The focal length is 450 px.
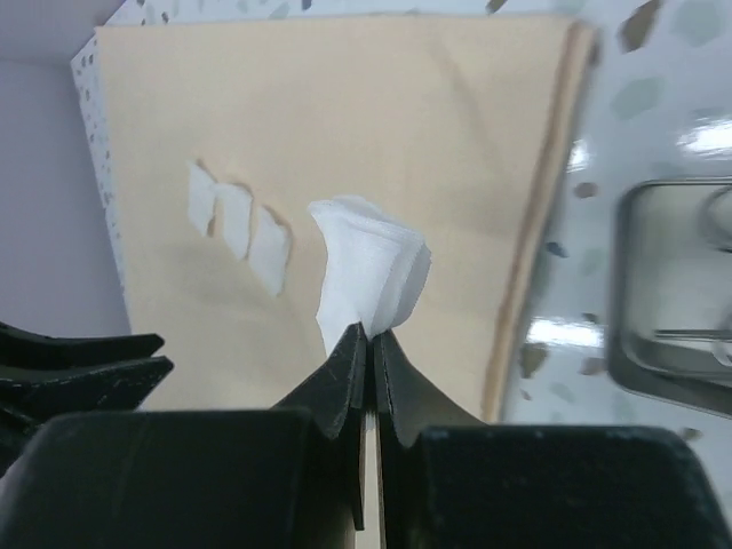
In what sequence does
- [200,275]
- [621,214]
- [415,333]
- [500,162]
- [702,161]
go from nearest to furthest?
1. [702,161]
2. [621,214]
3. [500,162]
4. [415,333]
5. [200,275]

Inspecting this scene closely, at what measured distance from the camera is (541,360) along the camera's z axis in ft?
0.80

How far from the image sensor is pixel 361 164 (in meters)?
0.29

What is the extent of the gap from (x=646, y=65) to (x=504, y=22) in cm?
6.7

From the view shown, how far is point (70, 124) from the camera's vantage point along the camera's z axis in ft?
2.26

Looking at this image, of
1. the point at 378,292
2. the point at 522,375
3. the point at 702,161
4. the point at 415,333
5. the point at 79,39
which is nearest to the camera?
the point at 378,292

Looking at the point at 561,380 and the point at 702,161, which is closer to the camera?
the point at 702,161

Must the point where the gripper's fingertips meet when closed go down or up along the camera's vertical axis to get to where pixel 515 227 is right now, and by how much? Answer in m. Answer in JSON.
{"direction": "up", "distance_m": 0.046}

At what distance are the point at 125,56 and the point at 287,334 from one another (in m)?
0.37

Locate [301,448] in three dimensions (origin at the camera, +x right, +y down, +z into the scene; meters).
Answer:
(-0.006, 0.014, 0.037)

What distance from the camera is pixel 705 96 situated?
6.72 inches

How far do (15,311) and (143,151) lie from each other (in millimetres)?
353

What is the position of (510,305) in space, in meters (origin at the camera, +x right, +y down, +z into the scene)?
(0.073, 0.013, 0.241)

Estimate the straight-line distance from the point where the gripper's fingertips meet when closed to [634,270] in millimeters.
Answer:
129

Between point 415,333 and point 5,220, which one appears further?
point 5,220

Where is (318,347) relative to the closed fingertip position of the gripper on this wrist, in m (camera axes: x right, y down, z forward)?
(-0.045, 0.036, 0.224)

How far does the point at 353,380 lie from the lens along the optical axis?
9.7 centimetres

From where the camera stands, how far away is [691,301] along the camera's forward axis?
187mm

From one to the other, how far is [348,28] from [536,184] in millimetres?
156

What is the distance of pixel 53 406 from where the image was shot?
0.30m

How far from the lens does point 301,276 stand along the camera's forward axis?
0.37 metres

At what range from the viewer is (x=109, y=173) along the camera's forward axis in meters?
0.64

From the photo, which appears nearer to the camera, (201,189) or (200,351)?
(201,189)

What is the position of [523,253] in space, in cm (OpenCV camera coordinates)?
(7.6, -1.4, 23.0)

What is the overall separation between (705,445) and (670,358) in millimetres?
42

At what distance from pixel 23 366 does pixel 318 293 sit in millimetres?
229

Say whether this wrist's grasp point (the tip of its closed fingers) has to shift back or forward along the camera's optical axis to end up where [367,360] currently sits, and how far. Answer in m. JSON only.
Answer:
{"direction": "back", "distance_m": 0.031}
